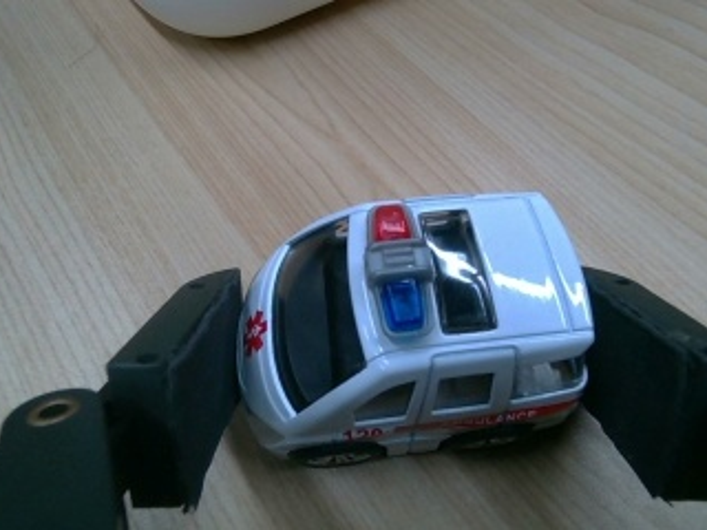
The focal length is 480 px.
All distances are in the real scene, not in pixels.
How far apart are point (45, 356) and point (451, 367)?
91mm

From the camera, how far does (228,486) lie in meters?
0.09

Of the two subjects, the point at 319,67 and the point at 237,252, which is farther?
the point at 319,67

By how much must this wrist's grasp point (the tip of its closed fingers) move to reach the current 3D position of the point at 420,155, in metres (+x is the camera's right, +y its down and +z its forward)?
(0.007, -0.037, 0.021)

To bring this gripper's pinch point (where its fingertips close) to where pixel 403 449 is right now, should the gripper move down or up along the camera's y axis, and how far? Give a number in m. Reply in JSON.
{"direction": "down", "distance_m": 0.026}

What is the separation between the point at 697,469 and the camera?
2.46 inches

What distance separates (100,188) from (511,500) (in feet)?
0.41

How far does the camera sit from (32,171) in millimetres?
133

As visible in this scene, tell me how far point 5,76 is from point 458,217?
0.16 m

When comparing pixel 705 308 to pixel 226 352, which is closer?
pixel 226 352

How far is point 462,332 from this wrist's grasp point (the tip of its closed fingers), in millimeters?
46

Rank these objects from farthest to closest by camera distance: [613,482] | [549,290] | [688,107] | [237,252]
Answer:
[688,107], [237,252], [613,482], [549,290]

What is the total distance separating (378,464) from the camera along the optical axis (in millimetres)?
94

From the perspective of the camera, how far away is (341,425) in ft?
0.23

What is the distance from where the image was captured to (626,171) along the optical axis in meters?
0.13

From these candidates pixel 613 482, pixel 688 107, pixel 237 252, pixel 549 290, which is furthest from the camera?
pixel 688 107

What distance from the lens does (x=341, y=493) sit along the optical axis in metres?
0.09

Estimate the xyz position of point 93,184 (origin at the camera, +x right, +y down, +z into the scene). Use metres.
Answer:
(-0.070, -0.022, 0.130)

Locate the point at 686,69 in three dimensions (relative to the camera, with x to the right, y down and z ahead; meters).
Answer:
(0.106, -0.062, 0.149)

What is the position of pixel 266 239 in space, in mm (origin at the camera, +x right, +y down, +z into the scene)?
(-22, -6, 120)

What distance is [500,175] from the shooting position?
12.9 centimetres

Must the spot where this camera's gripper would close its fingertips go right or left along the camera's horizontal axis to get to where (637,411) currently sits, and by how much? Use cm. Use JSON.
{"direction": "right", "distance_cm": 3.0}

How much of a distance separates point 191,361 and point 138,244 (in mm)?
67

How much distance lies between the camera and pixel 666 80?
147 mm

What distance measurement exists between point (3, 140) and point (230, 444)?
11.2 centimetres

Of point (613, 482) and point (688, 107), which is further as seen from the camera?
point (688, 107)

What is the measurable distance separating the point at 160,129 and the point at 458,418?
116mm
